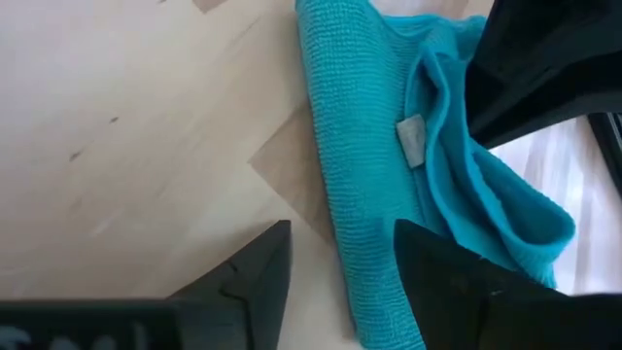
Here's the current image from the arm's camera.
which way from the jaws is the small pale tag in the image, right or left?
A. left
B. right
B
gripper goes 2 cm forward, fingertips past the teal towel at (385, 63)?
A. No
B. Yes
A
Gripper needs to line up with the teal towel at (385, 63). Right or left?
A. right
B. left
A
